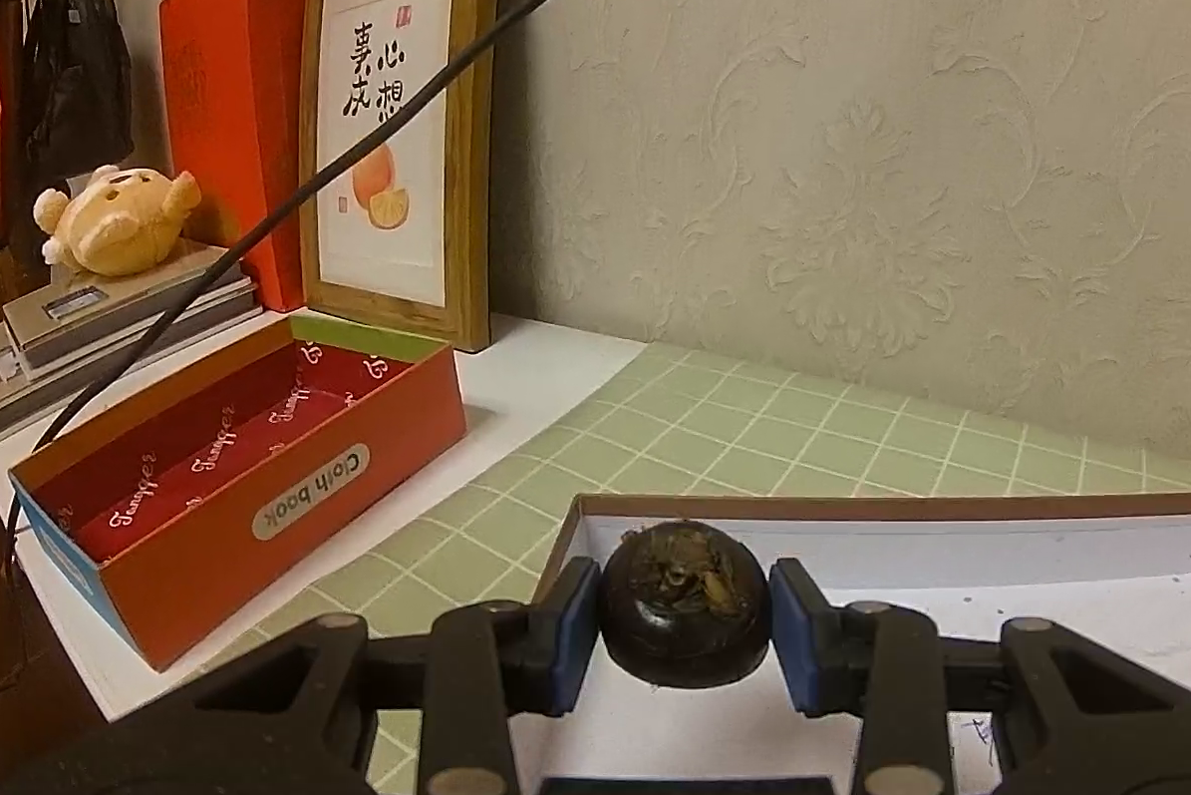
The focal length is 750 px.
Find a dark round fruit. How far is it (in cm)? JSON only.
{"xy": [687, 605], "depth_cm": 13.8}
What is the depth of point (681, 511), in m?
0.297
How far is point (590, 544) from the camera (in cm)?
30.6
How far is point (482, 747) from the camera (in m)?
0.067
